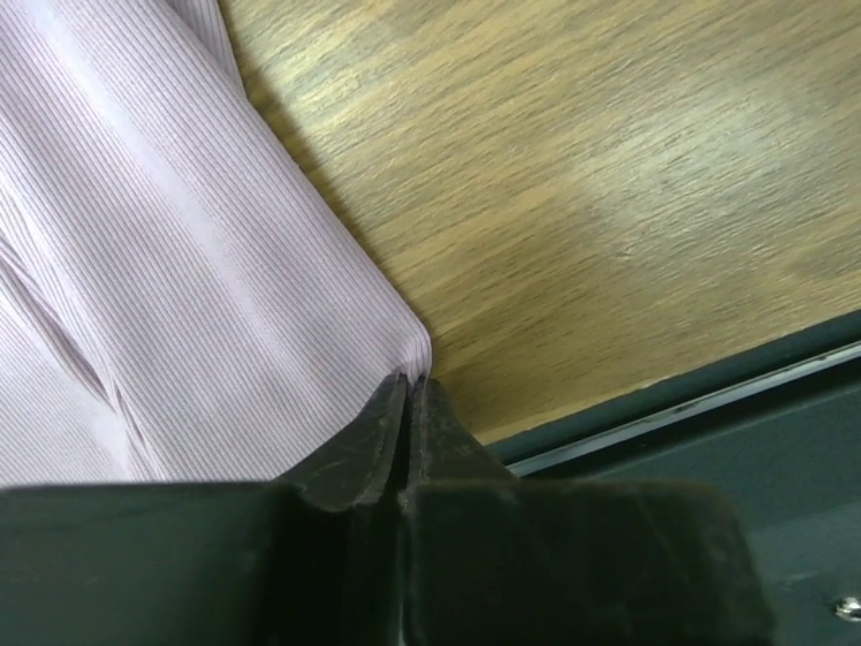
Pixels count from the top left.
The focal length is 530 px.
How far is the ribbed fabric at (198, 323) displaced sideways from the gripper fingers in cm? 6.0 to the left
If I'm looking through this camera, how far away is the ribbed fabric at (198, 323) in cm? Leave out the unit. 14.6
